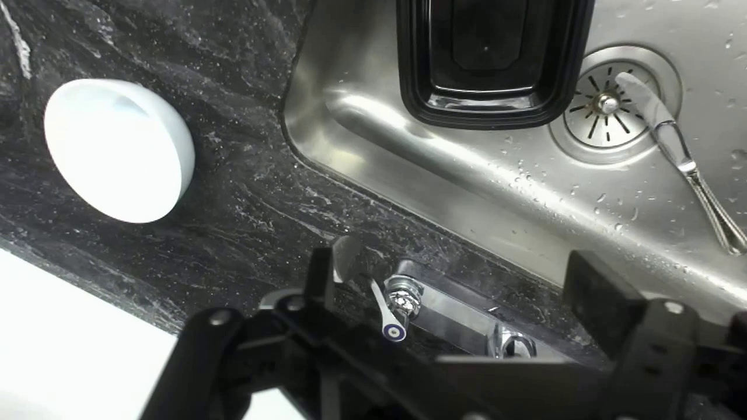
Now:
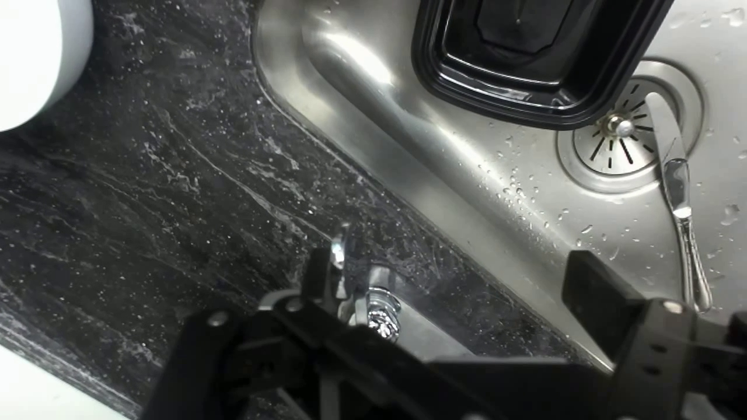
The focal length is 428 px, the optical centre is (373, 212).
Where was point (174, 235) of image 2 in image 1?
[265, 261]
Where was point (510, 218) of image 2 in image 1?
[526, 202]
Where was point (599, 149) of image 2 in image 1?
[595, 127]
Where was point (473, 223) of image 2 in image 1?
[485, 213]
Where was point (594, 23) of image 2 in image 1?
[549, 33]
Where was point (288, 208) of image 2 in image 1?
[331, 230]
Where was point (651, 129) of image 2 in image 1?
[633, 102]
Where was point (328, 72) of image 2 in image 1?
[350, 124]
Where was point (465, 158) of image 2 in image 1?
[474, 161]
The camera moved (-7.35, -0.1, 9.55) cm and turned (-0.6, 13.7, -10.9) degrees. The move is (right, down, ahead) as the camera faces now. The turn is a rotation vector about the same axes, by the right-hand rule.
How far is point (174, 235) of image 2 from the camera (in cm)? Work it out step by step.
Same point in image 1: (265, 261)
Lens distortion: small
With the camera's turn undone = (265, 261) rotated by (0.6, -13.7, 10.9) degrees = (140, 227)
Disparity in x = 140 − 174 = -34 px
Pixels from centre = 140 − 373 = -233 px
Depth = (focal length × move right − pixels from centre × move ahead) ÷ disparity = (428 × (-7.35) − (-233) × 9.55) ÷ (-34) = (-3145.8 − (-2225.15)) ÷ (-34) = -920.65 ÷ (-34) = 27.1 cm
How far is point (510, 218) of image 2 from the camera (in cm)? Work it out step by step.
Same point in image 1: (526, 202)
Lens distortion: small
With the camera's turn undone = (526, 202) rotated by (0.6, -13.7, 10.9) degrees = (418, 216)
Disparity in x = 418 − 510 = -92 px
Pixels from centre = 418 − 373 = 45 px
Depth = (focal length × move right − pixels from centre × move ahead) ÷ disparity = (428 × (-7.35) − 45 × 9.55) ÷ (-92) = (-3145.8 − 429.75) ÷ (-92) = -3575.55 ÷ (-92) = 38.9 cm
